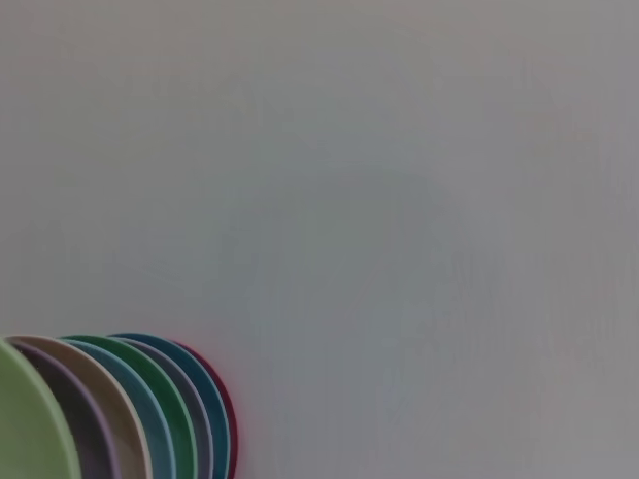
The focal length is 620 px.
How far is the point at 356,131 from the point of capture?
0.572 metres

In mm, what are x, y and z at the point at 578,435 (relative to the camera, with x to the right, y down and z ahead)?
(206, 156, 499)

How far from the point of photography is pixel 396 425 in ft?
1.743

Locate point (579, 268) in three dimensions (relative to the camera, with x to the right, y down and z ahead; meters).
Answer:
(0.213, 0.024, 0.514)

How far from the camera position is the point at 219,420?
508mm

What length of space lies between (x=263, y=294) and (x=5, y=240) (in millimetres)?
281

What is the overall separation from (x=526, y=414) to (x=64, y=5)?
601 millimetres

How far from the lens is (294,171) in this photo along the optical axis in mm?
582

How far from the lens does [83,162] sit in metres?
0.634

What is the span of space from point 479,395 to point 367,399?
0.094 meters

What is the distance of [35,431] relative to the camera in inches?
13.42

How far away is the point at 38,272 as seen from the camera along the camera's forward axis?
0.631 m

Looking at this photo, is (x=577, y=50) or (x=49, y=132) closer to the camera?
(x=577, y=50)

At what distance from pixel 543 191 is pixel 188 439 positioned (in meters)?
0.345

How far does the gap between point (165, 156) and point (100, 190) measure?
75 millimetres

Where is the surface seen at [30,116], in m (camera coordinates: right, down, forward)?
(-0.299, -0.127, 0.654)

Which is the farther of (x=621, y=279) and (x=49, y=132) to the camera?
(x=49, y=132)

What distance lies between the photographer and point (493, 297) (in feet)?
1.729

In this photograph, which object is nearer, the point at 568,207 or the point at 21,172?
the point at 568,207

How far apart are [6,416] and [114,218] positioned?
0.301 metres

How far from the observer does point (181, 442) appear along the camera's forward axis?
43.8cm
